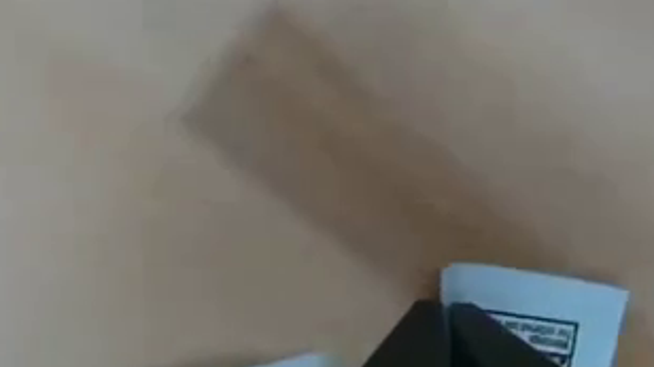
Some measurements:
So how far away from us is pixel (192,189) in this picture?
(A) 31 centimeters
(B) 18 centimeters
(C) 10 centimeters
(C) 10 centimeters
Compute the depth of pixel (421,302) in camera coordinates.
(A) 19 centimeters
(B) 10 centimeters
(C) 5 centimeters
(B) 10 centimeters
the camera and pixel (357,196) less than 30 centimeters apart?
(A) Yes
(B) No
(A) Yes
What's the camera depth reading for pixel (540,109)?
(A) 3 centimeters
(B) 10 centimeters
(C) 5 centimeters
(B) 10 centimeters
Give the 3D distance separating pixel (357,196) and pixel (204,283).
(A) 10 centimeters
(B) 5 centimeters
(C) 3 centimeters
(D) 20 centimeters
(C) 3 centimeters
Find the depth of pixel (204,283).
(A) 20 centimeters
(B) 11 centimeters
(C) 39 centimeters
(B) 11 centimeters
